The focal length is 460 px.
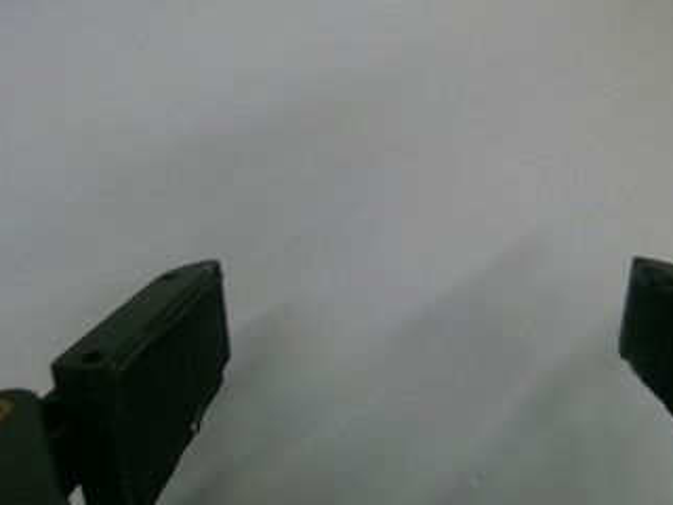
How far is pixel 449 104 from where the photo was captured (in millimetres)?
151

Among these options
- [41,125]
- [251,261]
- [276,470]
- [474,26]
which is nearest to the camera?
[276,470]

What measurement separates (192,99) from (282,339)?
85 millimetres

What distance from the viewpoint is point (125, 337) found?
0.07 metres

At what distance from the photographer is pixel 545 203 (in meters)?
0.13

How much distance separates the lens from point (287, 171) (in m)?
0.14

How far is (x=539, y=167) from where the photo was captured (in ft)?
0.46

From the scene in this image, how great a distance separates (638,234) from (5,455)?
15.0cm

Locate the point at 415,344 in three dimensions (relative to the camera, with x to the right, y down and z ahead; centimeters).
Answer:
(2.0, 2.3, 11.6)

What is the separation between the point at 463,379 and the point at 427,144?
0.07 m

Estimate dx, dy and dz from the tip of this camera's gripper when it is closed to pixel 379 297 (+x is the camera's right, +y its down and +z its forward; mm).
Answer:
(-8, 5, 9)

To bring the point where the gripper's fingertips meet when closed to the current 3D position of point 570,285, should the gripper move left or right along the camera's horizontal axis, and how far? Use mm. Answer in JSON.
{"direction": "right", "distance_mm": 46}

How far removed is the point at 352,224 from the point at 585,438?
81 millimetres

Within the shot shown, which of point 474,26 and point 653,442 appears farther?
point 474,26

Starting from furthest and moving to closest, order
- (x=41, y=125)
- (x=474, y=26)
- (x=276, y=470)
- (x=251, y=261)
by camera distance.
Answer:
1. (x=474, y=26)
2. (x=41, y=125)
3. (x=251, y=261)
4. (x=276, y=470)

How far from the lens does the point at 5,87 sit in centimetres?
15.3

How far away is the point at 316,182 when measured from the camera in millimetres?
137

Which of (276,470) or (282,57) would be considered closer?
(276,470)

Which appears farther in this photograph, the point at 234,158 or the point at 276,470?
the point at 234,158

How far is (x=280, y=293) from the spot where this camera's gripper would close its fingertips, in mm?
36

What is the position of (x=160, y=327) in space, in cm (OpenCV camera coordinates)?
(-2.6, 1.1, 7.0)

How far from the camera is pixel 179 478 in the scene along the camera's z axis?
10.3 cm

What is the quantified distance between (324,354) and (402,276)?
30 millimetres

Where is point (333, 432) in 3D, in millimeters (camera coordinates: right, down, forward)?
(-1, 42, 107)

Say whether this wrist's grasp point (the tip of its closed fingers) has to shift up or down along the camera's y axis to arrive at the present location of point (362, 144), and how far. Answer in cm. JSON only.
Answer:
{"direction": "up", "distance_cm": 4.2}

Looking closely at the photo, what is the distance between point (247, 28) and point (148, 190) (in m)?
0.07

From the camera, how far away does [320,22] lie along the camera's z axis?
168mm
